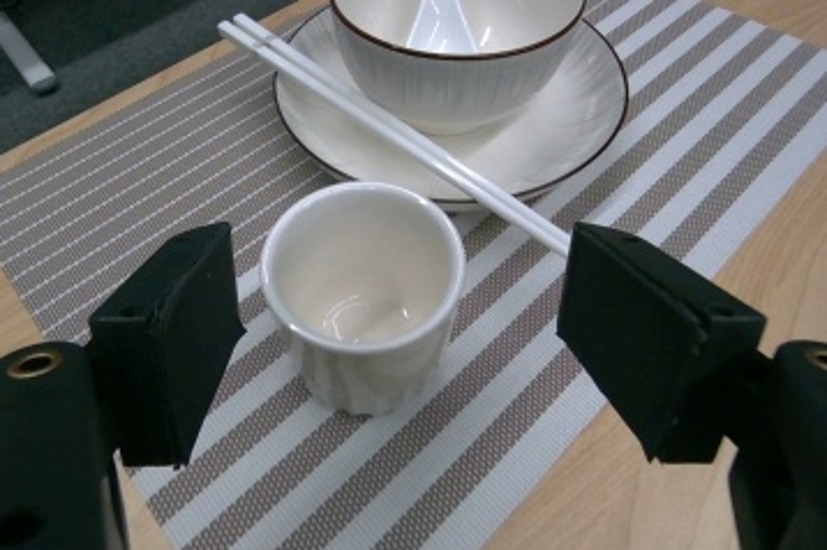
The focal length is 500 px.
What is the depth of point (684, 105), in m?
0.291
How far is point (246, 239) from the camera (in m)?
0.248
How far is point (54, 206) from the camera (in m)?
0.264
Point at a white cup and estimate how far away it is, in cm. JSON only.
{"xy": [363, 287], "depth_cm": 22.2}
